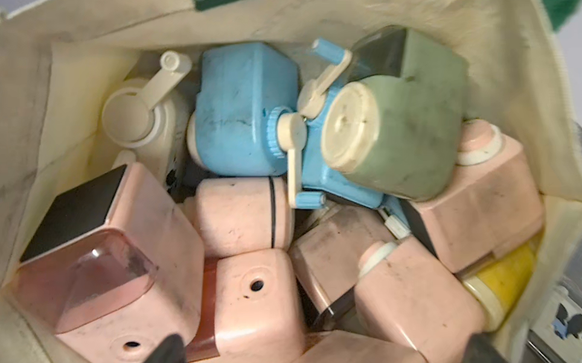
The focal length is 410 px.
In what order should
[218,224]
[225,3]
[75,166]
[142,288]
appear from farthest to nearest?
1. [218,224]
2. [75,166]
3. [142,288]
4. [225,3]

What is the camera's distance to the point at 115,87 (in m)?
0.249

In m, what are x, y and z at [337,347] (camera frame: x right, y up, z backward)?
(0.029, -0.090, -0.254)

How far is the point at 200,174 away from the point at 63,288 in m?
0.120

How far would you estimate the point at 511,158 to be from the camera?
9.63 inches

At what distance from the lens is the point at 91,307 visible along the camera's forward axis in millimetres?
201

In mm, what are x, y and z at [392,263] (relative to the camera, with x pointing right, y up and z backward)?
(66, -48, -264)

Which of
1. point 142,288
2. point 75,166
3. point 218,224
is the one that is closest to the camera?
point 142,288

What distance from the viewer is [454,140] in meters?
0.235

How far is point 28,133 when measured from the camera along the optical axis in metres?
0.173

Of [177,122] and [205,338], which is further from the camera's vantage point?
[177,122]

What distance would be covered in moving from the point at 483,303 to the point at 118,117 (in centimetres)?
25.3

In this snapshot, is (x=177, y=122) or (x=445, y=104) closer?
(x=445, y=104)

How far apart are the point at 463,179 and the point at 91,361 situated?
22.1cm

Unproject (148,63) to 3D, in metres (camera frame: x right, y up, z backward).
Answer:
(-0.089, 0.071, -0.257)

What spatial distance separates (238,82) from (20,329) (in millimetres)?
168

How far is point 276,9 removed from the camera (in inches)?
8.06

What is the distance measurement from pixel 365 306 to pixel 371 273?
0.019m

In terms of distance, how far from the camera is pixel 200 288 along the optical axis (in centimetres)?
24.2

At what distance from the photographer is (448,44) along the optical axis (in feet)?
0.752

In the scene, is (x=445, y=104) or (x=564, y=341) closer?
(x=445, y=104)

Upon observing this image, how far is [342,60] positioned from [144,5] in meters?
0.131

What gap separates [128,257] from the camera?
0.198 m
